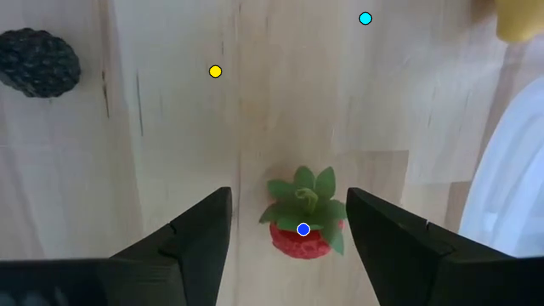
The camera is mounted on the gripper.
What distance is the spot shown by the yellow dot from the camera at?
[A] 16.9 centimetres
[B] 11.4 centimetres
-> B
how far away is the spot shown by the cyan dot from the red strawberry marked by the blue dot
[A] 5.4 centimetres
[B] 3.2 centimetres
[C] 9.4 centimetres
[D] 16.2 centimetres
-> C
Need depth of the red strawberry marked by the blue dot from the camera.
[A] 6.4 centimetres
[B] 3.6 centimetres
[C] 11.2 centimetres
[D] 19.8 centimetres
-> C
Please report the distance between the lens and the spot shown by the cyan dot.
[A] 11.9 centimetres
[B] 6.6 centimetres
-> A
